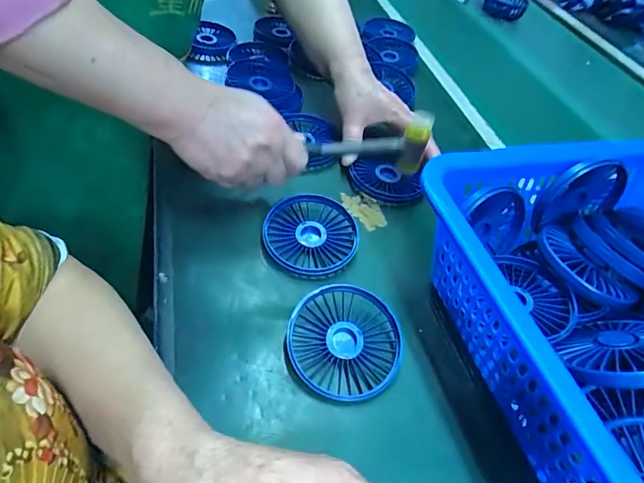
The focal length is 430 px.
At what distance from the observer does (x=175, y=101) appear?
0.337 m

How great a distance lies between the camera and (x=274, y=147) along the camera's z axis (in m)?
0.381

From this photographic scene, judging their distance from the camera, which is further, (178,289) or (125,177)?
(125,177)

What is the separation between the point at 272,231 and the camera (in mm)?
413

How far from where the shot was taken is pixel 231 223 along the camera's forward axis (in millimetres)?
421

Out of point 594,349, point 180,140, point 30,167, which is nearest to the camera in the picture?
point 594,349

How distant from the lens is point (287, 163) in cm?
39.4

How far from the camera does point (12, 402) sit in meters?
0.197

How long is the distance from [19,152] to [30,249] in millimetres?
248

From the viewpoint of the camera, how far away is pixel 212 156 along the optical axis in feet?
1.195

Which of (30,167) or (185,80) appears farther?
(30,167)

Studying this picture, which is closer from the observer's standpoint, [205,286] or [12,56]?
[12,56]

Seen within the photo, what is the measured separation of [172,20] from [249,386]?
0.353 meters

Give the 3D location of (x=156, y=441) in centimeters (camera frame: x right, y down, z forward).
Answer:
(-7.6, 9.1, 19.8)

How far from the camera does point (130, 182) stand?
0.505 meters

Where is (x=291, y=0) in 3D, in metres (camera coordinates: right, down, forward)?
(-0.038, -0.298, 0.532)

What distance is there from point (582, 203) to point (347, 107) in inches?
10.41

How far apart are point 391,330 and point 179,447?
0.203m

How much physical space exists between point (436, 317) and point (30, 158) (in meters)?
0.451

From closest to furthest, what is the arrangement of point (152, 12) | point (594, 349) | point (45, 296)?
point (45, 296)
point (594, 349)
point (152, 12)

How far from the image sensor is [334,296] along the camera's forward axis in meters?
0.362

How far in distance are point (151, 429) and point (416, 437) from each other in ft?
0.628

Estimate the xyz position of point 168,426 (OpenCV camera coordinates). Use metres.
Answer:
(-0.072, 0.086, 0.201)
